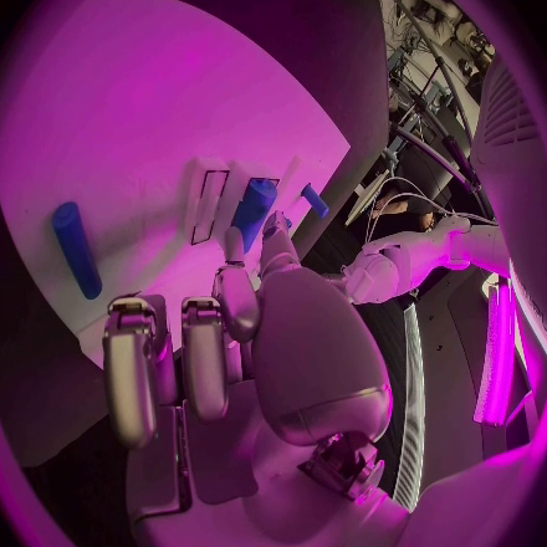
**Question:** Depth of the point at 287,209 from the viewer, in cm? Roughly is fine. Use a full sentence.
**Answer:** The camera sees the point at 287,209 at a depth of 26 centimetres.

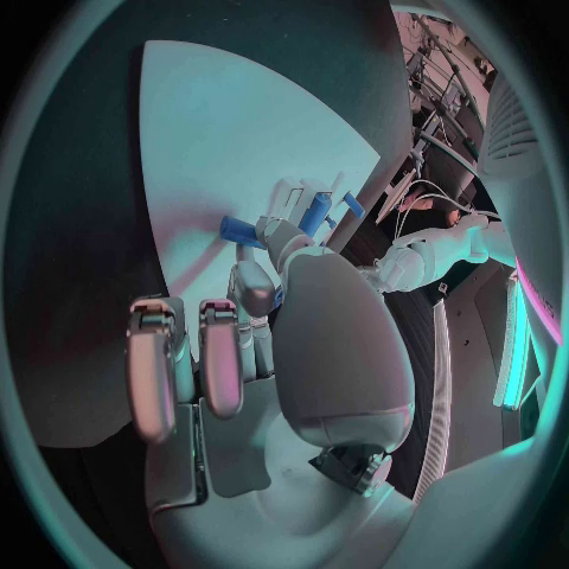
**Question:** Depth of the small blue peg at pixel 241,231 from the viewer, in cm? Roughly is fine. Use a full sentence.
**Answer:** The camera sees the small blue peg at pixel 241,231 at a depth of 13 centimetres.

